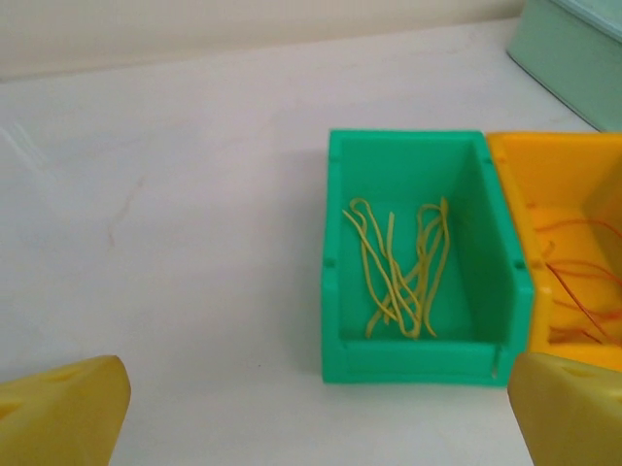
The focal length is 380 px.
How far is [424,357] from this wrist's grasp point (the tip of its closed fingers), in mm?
153

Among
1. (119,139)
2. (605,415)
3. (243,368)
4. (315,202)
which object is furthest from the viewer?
(119,139)

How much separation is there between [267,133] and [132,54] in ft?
0.89

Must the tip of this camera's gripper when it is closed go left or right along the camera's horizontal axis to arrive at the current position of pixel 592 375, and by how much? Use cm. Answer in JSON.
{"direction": "right", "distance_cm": 5.5}

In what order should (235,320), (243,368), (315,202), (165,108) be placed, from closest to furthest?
(243,368) < (235,320) < (315,202) < (165,108)

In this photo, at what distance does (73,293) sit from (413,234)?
0.28 meters

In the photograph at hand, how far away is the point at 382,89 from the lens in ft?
1.50

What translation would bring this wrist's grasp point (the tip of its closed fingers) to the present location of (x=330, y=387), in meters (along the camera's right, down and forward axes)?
(0.012, 0.071, 0.165)

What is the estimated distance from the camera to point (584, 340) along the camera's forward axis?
10.48 inches

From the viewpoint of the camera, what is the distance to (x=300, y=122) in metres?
0.42

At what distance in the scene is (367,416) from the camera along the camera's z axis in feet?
0.81

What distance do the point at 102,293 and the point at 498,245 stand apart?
0.972ft

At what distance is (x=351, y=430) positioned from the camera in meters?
0.24

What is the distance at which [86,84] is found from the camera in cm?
47.8

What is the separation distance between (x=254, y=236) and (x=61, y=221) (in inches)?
7.12

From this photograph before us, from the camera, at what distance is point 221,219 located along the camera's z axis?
346 millimetres

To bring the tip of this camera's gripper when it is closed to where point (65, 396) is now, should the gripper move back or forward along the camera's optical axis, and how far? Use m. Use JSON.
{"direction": "back", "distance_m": 0.021}

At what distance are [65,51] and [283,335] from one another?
0.51 meters

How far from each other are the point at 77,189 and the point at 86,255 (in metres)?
0.09

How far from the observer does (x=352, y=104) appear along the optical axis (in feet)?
1.45

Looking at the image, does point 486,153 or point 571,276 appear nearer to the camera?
point 486,153

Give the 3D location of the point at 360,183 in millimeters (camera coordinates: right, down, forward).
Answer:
(40, -40, 318)

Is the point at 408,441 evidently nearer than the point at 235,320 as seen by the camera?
Yes

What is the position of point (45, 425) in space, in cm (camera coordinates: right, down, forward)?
(-4.8, 3.5, 6.8)

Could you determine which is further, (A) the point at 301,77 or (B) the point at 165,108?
(A) the point at 301,77

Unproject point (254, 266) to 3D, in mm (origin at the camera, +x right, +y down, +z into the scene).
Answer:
(-47, 28, 316)

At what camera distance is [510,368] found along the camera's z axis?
0.741 feet
